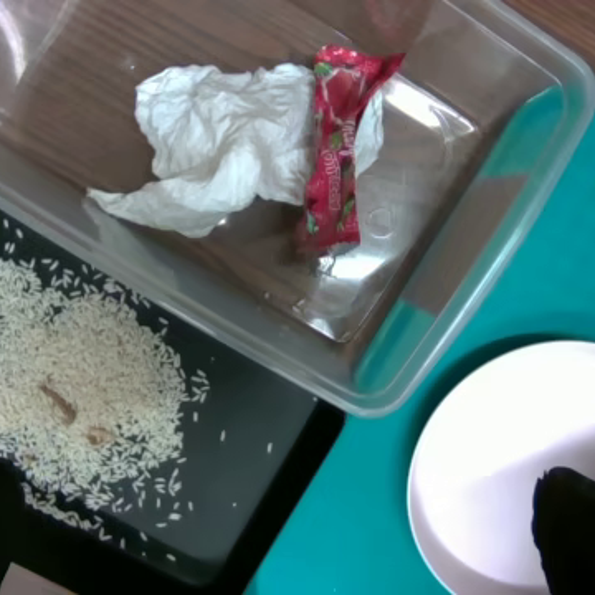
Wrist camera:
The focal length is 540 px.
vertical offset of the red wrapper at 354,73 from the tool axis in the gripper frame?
Up 5.4 cm
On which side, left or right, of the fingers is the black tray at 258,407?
Left
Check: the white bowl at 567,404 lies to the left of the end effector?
No
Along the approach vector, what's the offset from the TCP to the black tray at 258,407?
20.6 cm
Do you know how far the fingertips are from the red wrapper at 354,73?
26.2 cm
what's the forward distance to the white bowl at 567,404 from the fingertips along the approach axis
20.6 cm
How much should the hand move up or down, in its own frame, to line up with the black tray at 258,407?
Down 14.0 cm
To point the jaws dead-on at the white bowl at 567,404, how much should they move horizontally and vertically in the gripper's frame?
Right 18.2 cm, down 13.8 cm
